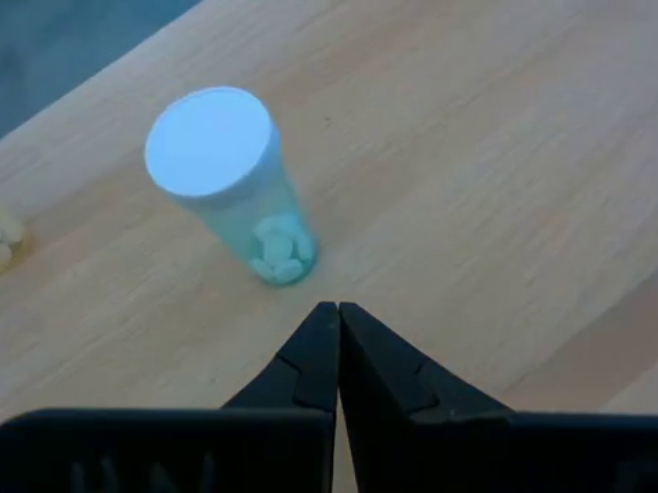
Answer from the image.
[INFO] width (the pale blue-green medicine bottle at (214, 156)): 22 millimeters
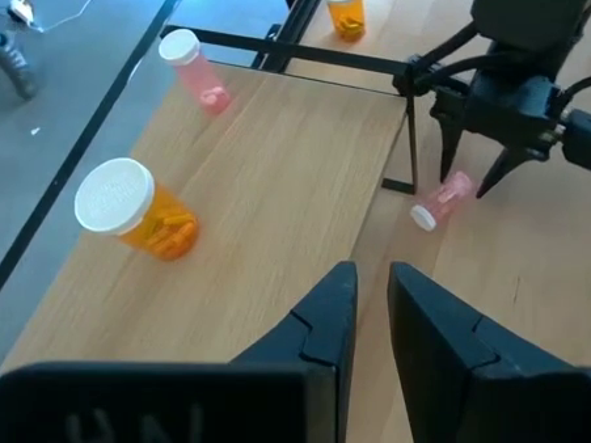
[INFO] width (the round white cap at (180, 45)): 27 millimeters
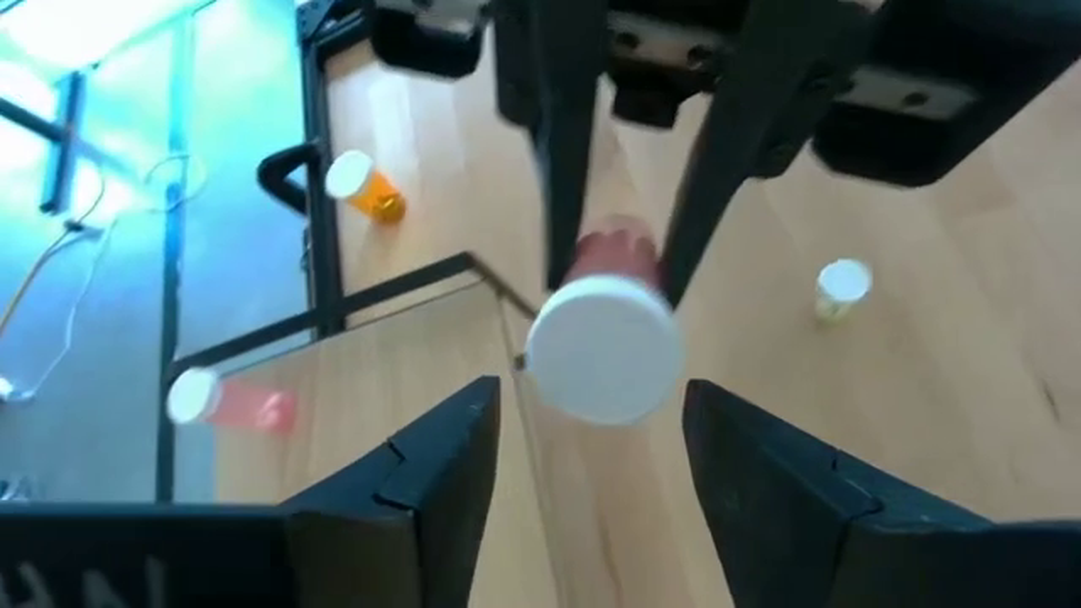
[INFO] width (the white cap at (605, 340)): 27 millimeters
